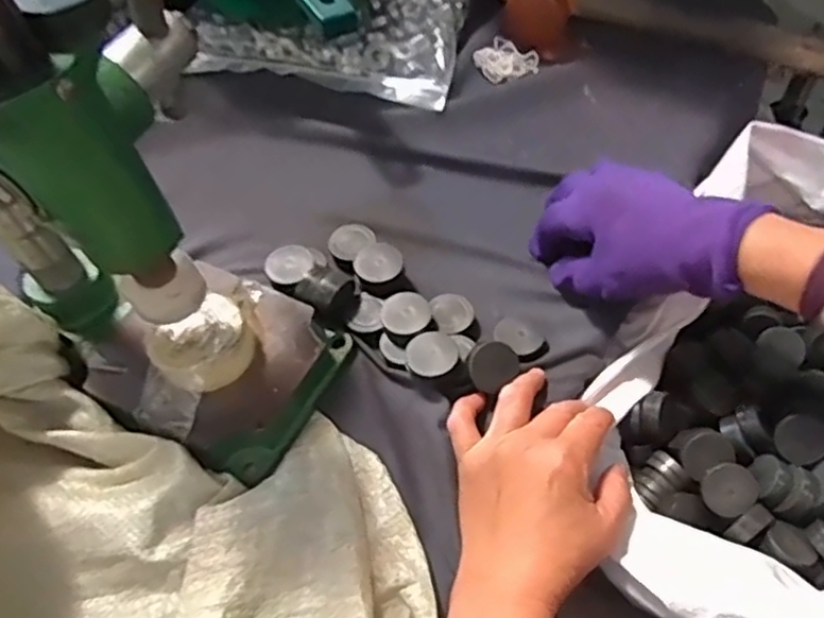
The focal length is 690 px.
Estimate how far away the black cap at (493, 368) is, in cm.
43.8
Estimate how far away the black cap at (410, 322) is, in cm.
45.5
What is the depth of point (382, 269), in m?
0.465
